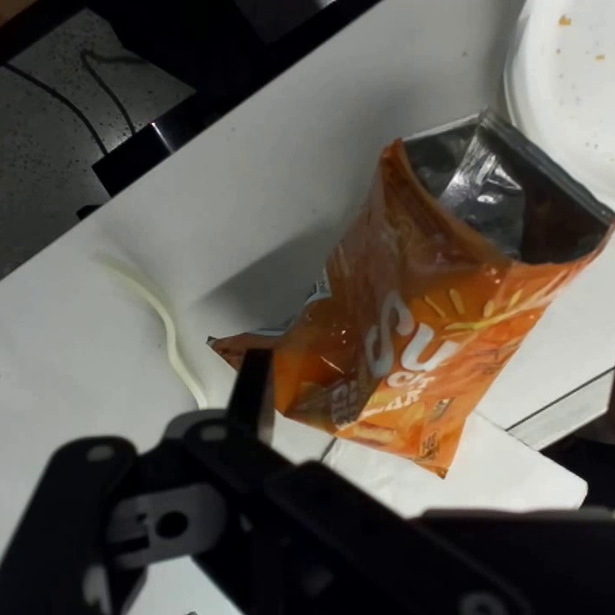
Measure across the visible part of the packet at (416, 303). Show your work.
Actual size ≈ 13.9 cm
Opposite edges: (311, 426), (544, 154)
Apparent size = √((544 − 311)² + (426 − 154)²) = 358 px
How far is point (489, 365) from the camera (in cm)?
25.4
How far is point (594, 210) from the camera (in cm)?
22.4
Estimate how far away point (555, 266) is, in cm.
18.1
